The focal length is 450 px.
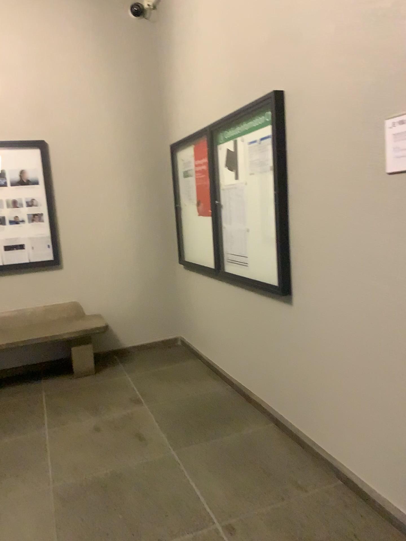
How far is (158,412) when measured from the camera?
3.17 m

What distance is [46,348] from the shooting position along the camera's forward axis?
390 cm

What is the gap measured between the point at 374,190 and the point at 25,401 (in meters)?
3.01

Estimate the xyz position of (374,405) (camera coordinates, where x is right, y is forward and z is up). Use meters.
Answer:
(0.77, 2.01, -0.63)

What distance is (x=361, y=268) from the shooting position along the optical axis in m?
2.00

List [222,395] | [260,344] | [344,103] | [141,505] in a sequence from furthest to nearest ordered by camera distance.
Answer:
[222,395] → [260,344] → [141,505] → [344,103]

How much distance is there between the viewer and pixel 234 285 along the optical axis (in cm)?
336

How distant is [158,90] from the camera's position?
14.3 feet

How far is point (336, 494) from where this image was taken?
216 centimetres

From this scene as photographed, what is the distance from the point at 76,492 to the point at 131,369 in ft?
5.77

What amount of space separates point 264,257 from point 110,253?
1982mm

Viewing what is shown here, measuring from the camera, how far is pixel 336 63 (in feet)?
6.59

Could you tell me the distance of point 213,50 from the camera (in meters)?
3.24

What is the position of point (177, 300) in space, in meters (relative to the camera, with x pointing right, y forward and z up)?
(-0.25, 4.67, -0.37)

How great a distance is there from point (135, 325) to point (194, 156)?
1.81m

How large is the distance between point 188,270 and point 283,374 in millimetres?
1746

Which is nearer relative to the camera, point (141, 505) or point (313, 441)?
point (141, 505)

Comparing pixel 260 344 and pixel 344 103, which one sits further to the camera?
pixel 260 344

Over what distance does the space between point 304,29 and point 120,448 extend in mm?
2527

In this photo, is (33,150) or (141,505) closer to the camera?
(141,505)

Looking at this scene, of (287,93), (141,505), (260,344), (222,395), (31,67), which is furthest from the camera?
(31,67)

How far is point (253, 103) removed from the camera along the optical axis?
8.93 feet

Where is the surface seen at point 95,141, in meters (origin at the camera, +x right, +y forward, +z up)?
(-1.00, 4.22, 1.15)
